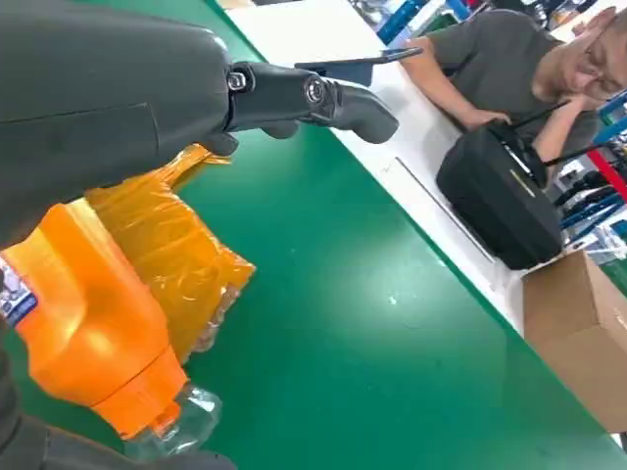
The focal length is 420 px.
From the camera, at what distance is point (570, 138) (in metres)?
0.983

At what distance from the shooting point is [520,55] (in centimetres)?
110.7

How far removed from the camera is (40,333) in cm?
21.8

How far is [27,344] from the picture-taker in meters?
0.224

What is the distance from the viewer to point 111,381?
0.226 metres

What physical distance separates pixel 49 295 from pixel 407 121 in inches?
33.21

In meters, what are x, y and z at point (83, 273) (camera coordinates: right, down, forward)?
(-0.125, 0.021, 0.223)

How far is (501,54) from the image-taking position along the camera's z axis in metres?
1.123

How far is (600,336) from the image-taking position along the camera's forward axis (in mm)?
612

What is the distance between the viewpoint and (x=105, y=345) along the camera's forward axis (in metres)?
0.223

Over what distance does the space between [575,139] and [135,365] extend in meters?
1.077

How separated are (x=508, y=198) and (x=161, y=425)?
0.715 meters

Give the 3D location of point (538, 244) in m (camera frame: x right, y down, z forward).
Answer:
(0.408, 0.017, 0.772)

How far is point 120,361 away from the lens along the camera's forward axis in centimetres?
22.7

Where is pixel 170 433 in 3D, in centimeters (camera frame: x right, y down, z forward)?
(-8.4, 11.7, 24.2)
